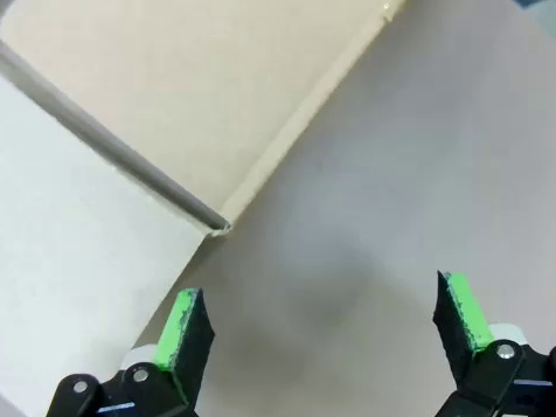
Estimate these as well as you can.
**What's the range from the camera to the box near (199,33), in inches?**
5 in

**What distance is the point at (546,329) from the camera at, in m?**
0.25 m

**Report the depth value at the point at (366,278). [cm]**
25 cm

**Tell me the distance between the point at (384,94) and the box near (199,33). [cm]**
15 cm

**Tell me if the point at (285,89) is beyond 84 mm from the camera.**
yes

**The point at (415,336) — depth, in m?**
0.25 m

